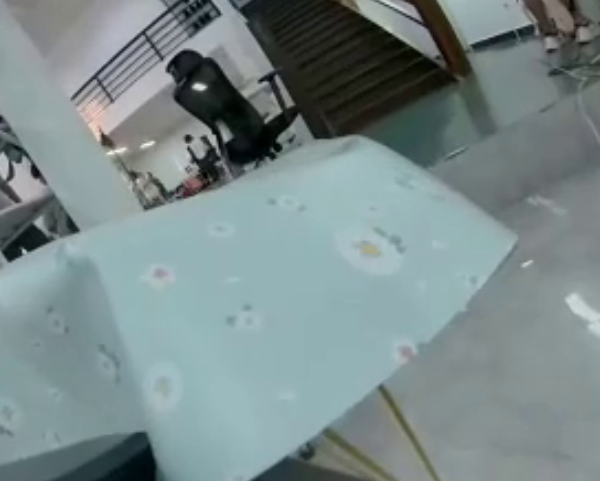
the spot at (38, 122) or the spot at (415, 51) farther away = spot at (415, 51)
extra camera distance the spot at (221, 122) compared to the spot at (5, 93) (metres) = 1.14
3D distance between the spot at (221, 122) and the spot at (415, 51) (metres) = 2.30
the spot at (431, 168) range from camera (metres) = 1.40
